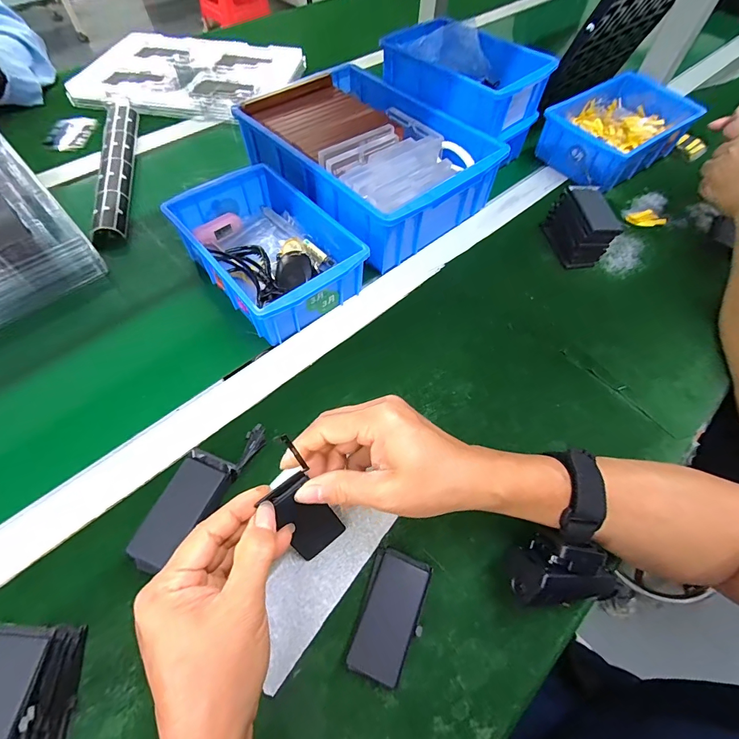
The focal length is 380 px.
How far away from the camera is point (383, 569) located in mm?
281

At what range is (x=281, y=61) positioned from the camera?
0.682 metres

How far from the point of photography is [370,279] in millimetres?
450

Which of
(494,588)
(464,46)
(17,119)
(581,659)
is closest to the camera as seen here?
(494,588)

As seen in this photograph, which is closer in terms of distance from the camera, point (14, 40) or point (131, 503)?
point (131, 503)

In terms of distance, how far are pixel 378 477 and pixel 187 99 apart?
710 mm

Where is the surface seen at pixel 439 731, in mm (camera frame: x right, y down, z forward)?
(44, 228, 241)

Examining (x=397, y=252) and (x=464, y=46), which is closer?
(x=397, y=252)

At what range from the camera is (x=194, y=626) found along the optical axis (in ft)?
0.625

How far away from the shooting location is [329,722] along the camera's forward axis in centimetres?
24.1

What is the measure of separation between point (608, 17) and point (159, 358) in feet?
2.316

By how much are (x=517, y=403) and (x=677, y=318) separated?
254 mm

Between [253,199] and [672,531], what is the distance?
51.2 centimetres

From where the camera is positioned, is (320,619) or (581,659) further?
(581,659)

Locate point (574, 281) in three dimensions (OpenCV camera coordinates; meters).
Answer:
(0.240, -0.104, 0.448)

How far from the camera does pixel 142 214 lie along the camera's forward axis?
1.657 ft

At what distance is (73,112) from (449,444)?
0.832 m

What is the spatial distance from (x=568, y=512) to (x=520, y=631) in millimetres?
96

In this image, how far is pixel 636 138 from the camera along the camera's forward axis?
0.555 metres

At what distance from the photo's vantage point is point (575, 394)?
37.1cm

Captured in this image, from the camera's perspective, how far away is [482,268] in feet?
1.493

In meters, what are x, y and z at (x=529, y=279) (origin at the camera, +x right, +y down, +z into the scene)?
(0.188, -0.105, 0.448)

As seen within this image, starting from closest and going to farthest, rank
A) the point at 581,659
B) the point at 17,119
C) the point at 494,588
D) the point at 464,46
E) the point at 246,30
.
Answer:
1. the point at 494,588
2. the point at 581,659
3. the point at 464,46
4. the point at 17,119
5. the point at 246,30
